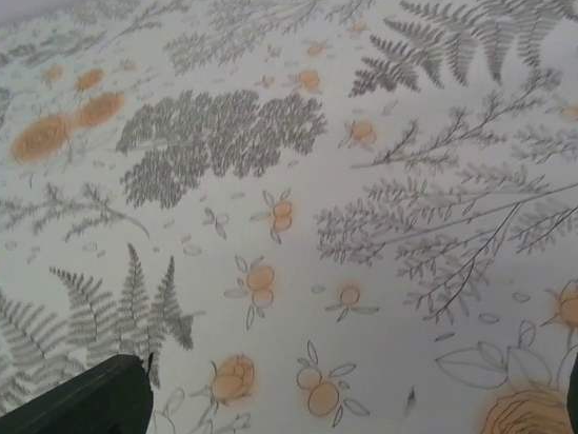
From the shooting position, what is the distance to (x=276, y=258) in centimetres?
21.1

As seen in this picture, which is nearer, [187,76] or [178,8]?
[187,76]

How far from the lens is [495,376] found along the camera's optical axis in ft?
0.504

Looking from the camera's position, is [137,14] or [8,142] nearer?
[8,142]

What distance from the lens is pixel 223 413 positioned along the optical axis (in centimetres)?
17.9

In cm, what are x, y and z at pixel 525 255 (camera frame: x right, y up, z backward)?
(9.8, -1.6, -17.4)

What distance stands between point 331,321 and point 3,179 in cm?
23.3

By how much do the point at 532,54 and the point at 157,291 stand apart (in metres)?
0.232

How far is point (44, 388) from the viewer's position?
211mm

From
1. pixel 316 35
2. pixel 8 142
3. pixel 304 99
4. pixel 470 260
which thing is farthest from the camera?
pixel 8 142

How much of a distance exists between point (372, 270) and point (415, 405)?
0.189ft

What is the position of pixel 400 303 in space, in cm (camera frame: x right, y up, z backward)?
(4.6, -3.5, -18.0)

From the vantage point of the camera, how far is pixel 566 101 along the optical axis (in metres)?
0.209

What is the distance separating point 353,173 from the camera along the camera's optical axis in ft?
0.735

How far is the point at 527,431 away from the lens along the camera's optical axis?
141mm

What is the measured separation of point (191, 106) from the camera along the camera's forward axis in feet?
0.954

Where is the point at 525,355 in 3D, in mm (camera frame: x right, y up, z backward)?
(86, -51, -154)

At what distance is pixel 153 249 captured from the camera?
23.6cm

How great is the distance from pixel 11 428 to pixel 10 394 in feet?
0.566

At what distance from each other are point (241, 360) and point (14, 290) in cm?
13.4

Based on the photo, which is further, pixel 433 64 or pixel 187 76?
pixel 187 76

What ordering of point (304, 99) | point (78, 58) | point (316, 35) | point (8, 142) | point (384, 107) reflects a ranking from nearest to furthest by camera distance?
point (384, 107) → point (304, 99) → point (316, 35) → point (8, 142) → point (78, 58)

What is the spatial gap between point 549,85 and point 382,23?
11.3 centimetres
